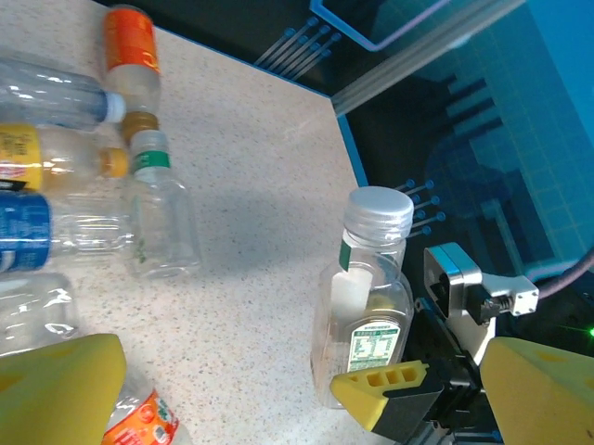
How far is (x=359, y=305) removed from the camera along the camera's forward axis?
229mm

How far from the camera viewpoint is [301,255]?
1.917 feet

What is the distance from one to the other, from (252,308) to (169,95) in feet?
1.02

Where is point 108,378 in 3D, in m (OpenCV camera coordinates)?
(-0.046, 0.038, 0.087)

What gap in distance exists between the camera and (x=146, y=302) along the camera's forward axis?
0.38 meters

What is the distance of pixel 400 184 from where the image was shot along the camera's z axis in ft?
2.69

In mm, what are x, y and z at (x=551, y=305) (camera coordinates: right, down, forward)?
(183, 60, 256)

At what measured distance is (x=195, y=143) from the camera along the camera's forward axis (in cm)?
50.0

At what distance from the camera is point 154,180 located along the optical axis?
1.233 ft

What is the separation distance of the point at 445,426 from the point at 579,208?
0.55m

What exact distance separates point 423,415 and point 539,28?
71.6 centimetres

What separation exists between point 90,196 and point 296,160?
37.7 centimetres

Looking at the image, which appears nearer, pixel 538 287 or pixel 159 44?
pixel 538 287

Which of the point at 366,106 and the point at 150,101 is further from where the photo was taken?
the point at 366,106

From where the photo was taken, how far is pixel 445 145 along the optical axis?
0.76 m

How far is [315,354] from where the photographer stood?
25.8cm

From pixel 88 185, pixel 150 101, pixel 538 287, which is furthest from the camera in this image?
pixel 150 101
